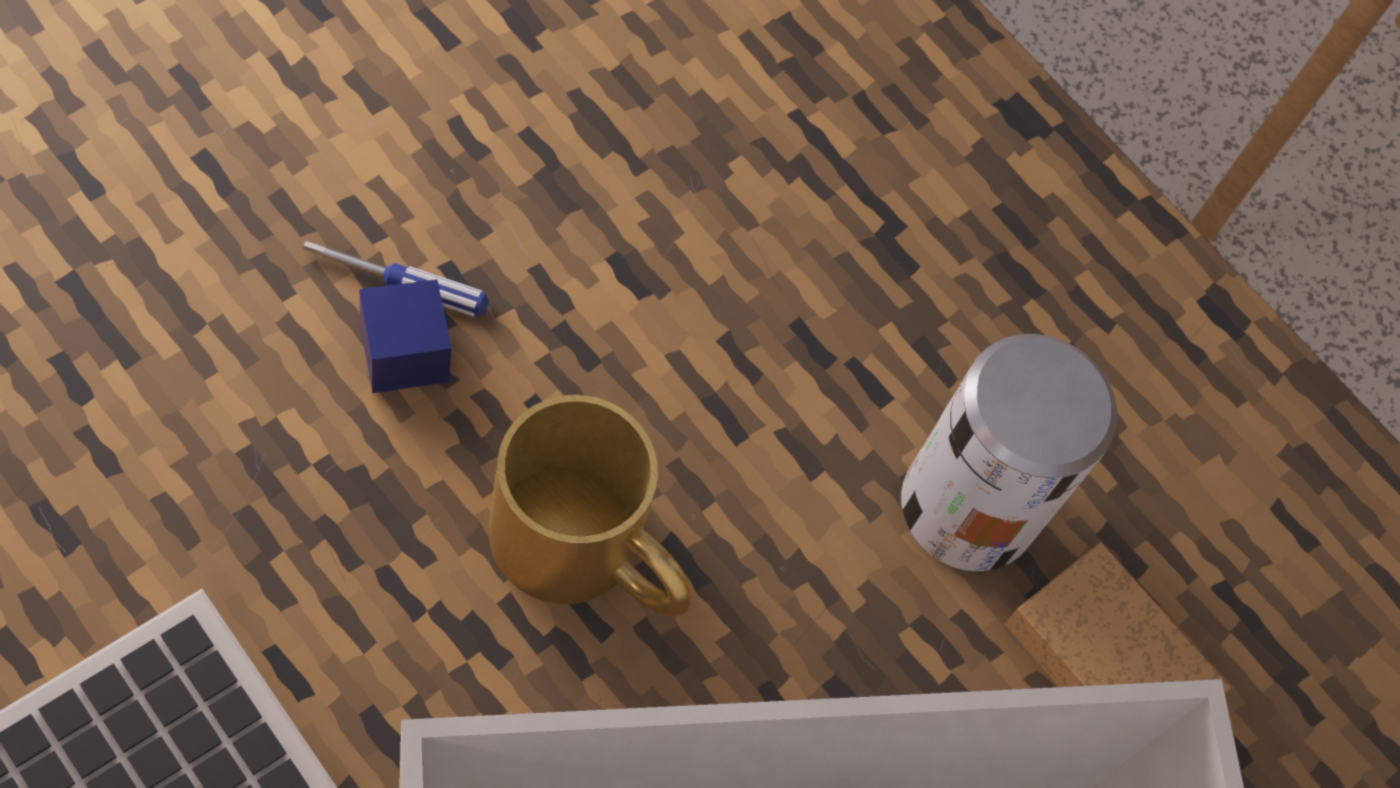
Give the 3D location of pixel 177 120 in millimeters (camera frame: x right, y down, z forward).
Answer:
(-254, -133, 971)

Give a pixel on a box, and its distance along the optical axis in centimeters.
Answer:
[1104, 630], 90.1 centimeters

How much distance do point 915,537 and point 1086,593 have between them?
8.1 cm

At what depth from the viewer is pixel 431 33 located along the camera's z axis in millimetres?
1013

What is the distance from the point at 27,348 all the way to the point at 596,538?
28.7 cm

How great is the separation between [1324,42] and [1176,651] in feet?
3.136

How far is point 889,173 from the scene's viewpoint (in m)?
1.016

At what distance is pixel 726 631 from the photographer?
900 mm

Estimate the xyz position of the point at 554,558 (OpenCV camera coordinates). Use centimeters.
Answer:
(-6.1, 6.9, 84.4)

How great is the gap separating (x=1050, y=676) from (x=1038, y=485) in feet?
0.403

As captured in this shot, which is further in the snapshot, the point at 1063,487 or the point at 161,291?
the point at 161,291

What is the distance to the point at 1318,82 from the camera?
173.3cm

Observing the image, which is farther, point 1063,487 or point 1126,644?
point 1126,644

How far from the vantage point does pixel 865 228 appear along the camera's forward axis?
100.0 cm

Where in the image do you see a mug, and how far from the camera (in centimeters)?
(580, 492), 91.4 centimeters

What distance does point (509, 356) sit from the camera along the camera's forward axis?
0.943m

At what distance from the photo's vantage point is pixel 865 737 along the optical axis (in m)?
0.743

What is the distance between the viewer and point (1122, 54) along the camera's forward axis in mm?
2071

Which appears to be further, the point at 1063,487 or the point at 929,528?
the point at 929,528
